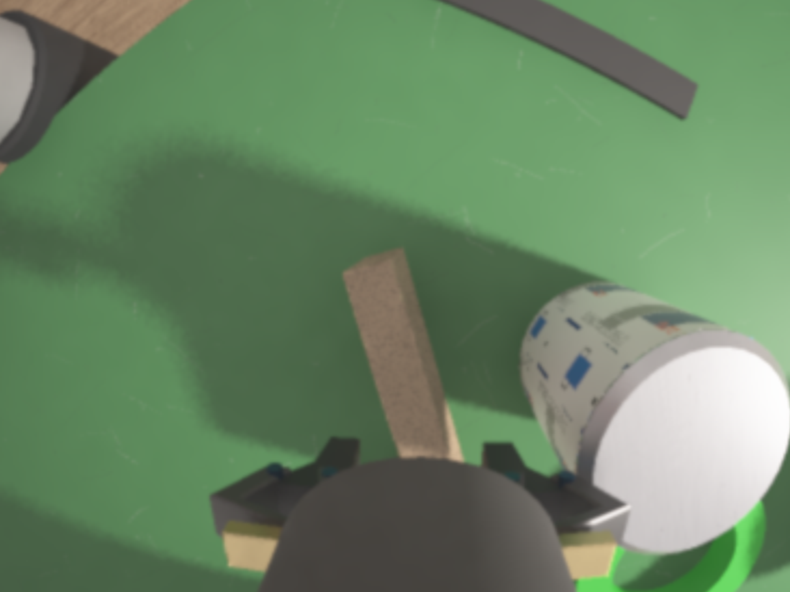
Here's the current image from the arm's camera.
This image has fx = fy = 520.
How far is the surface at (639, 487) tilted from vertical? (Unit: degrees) 90
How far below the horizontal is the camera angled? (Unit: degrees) 80
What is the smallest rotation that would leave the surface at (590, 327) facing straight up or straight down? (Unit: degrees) 90
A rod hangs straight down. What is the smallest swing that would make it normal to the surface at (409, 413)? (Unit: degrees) 0
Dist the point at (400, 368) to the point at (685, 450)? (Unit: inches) 3.8
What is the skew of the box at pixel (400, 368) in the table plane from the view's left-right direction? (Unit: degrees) 74
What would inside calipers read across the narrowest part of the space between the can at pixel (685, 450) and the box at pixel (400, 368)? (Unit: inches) 1.4
